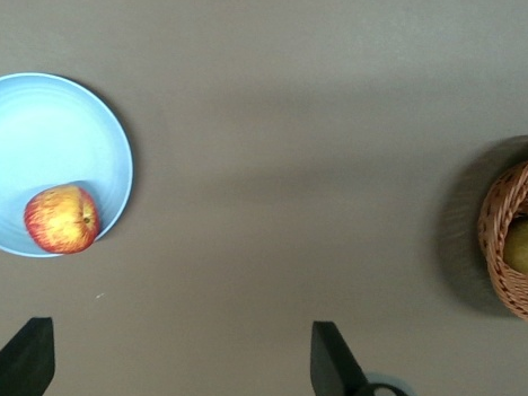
Edge to edge, how wide is the apple at (x=61, y=214)? Use metres.
=> Probably around 0.070 m.
What's the distance from my viewpoint to the apple at (x=61, y=214)? Use metres.
=> The depth is 0.440 m.
